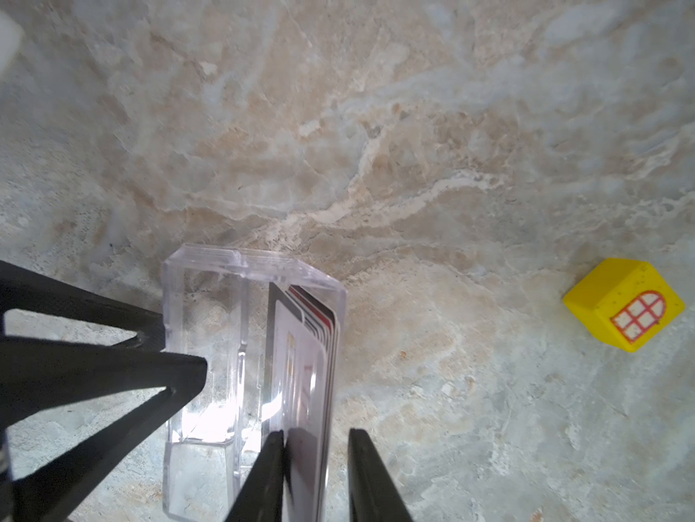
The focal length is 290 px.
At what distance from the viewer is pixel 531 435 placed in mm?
170

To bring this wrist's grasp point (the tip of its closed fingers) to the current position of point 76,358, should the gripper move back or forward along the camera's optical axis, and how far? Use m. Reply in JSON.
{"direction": "back", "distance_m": 0.019}

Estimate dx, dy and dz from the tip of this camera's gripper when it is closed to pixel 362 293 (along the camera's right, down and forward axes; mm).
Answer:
(18, -40, 67)

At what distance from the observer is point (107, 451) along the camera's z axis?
84 millimetres

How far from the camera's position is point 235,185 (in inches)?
5.83

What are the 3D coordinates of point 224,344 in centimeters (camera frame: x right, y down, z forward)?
(-6.8, 4.3, 15.3)

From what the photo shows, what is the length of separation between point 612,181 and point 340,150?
0.134m

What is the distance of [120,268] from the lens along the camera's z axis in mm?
146

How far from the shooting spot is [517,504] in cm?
17.4

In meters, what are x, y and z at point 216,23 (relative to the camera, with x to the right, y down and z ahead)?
(-0.063, -0.105, 0.141)

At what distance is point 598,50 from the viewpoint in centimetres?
15.6

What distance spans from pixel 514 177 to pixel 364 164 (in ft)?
0.246

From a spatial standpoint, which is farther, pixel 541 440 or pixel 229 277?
pixel 541 440

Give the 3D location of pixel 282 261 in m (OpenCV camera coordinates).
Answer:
(-0.035, 0.001, 0.151)

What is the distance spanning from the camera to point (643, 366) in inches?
6.73

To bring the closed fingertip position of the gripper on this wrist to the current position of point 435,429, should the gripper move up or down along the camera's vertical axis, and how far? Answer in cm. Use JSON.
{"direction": "down", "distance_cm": 3.3}

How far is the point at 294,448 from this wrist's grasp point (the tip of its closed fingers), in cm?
0.7

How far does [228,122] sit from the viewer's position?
0.145 m

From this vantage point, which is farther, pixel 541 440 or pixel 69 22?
pixel 541 440

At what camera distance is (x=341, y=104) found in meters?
0.149

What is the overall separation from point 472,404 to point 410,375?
0.038 m

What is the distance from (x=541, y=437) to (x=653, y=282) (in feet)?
0.300

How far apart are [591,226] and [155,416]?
8.46 inches

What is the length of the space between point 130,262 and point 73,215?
0.121ft
